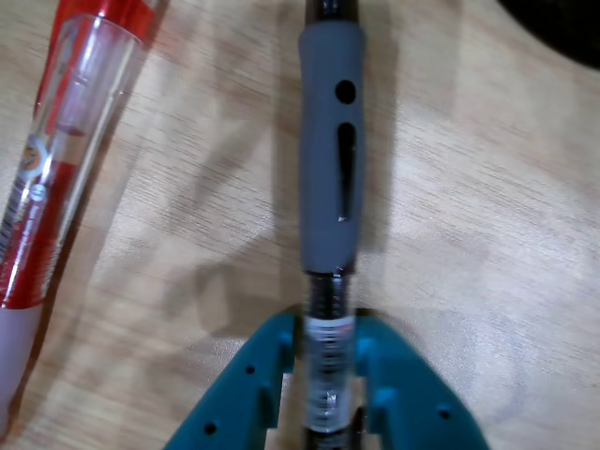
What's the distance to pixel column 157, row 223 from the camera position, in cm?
13.4
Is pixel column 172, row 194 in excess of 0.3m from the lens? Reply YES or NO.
NO
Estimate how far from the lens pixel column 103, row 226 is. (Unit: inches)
5.4
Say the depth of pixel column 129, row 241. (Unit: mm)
137
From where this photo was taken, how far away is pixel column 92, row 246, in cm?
14.0
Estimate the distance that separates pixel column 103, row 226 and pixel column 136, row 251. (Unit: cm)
1.8
